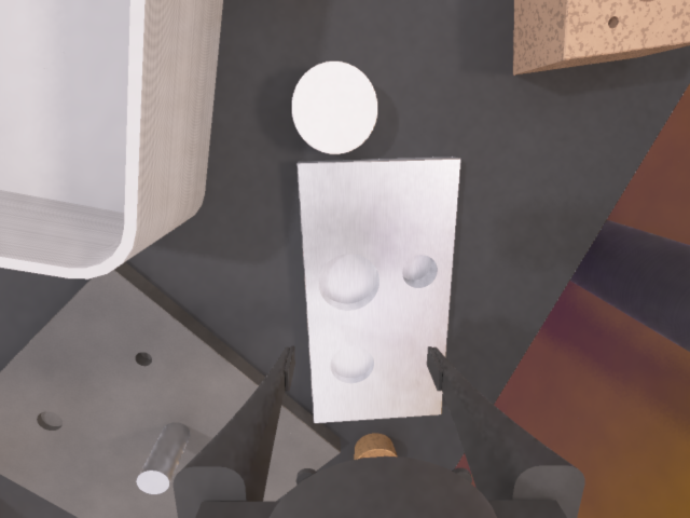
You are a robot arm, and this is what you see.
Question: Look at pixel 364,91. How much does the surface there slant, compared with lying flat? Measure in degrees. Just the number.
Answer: 0

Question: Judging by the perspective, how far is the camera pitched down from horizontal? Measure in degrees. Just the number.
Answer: 70

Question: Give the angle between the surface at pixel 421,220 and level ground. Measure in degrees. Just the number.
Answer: 0

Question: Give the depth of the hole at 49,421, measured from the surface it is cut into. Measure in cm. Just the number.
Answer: 0.4

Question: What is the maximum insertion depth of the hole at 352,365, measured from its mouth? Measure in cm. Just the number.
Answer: 0.6

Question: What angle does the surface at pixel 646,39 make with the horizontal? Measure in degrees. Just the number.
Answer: 0

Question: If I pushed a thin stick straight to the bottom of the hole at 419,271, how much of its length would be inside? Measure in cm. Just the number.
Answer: 1.2

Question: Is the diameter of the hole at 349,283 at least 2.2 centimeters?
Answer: Yes

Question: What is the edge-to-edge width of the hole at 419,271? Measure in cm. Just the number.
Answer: 2.1

